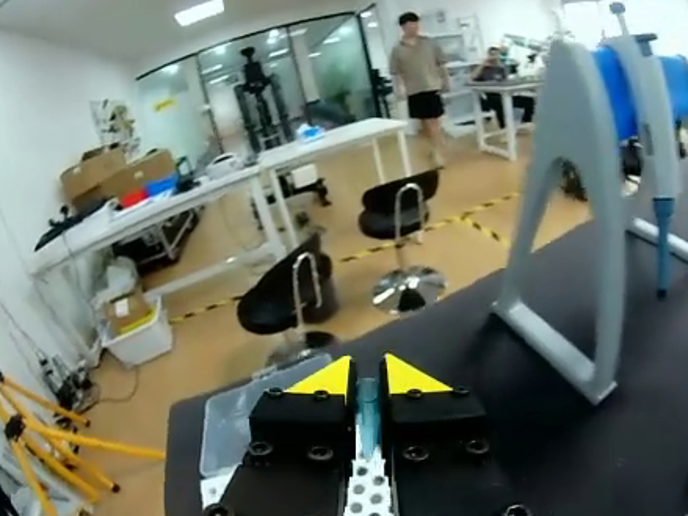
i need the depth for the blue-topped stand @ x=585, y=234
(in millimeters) Around 403 millimeters.
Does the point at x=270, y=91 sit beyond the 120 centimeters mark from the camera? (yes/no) yes
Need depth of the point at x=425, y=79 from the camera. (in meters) It's roughly 2.776 meters from the lens.
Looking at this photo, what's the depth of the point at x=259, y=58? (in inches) The depth is 185.5 inches.
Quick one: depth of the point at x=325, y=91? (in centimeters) 525.2 centimeters, roughly.
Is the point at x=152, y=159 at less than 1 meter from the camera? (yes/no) no
